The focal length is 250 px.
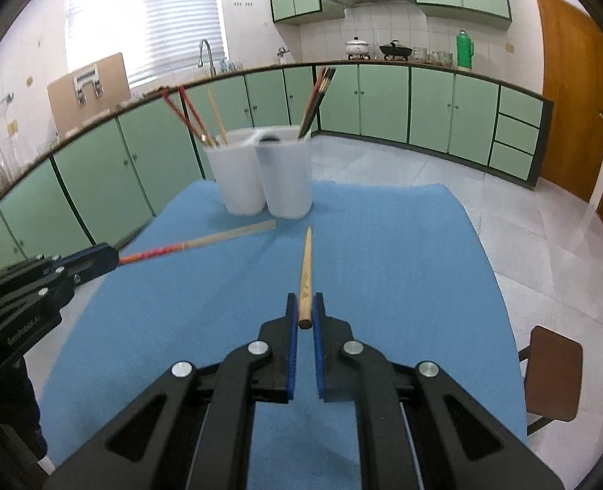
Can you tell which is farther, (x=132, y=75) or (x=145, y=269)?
(x=132, y=75)

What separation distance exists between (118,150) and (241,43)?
5.458 ft

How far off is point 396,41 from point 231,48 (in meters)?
1.505

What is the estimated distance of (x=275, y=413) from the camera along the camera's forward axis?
166 millimetres

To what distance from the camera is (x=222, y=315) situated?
246 millimetres

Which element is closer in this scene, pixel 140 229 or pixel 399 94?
pixel 140 229

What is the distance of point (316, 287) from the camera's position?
262 mm

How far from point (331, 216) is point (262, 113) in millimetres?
1688

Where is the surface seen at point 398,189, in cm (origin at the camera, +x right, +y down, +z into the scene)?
(17.2, -9.9, 40.3)

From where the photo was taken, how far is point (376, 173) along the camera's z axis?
60.88 inches

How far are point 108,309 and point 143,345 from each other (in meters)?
0.106

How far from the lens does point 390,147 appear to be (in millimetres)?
1928

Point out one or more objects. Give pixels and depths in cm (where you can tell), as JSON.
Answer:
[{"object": "plain chopstick", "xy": [305, 275]}, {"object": "cups", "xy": [263, 172], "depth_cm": 31.9}]

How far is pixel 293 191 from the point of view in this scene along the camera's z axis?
0.336m

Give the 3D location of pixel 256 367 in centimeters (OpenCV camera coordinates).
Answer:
(-1.4, 3.9, 7.0)

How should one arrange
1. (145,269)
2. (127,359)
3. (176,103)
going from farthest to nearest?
1. (176,103)
2. (145,269)
3. (127,359)

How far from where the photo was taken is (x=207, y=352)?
0.699ft

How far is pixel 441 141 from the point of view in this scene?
1.614 meters
